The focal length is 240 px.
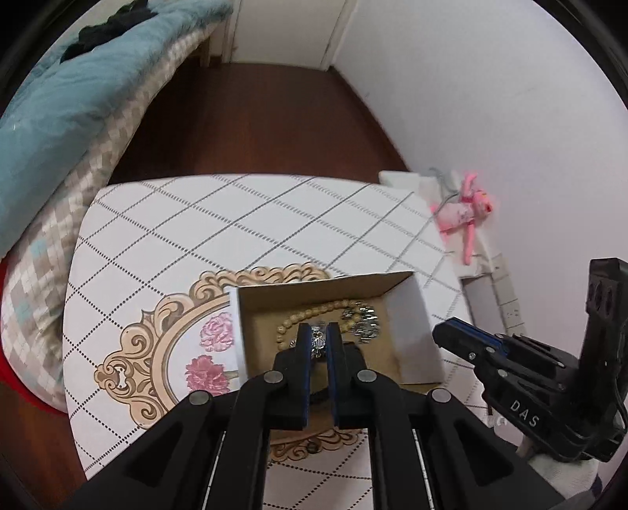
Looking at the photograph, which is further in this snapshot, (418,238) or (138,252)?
(418,238)

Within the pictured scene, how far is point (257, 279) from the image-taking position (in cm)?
25.0

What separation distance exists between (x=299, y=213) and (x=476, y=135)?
2.617 feet

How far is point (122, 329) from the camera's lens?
0.598 ft

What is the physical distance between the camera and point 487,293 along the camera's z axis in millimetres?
710

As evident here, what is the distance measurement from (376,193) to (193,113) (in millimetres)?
1155

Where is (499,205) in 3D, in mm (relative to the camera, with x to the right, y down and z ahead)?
(616, -206, 619)

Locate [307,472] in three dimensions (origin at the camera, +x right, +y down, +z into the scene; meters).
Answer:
(-0.009, 0.207, 0.176)

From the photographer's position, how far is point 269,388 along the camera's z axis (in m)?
0.071

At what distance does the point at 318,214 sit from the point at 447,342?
0.222 m

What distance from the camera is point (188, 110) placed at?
0.949 metres

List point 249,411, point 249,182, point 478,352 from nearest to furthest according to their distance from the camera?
1. point 249,411
2. point 478,352
3. point 249,182

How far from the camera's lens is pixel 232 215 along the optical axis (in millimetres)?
274

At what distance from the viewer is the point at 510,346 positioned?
0.133 metres

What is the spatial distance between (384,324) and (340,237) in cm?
12.0

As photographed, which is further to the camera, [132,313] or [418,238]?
[418,238]

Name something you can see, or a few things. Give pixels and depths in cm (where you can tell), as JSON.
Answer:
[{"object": "small silver charm", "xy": [319, 341]}, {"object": "patterned tabletop", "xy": [165, 235], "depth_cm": 23.8}]

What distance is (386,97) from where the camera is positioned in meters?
1.068
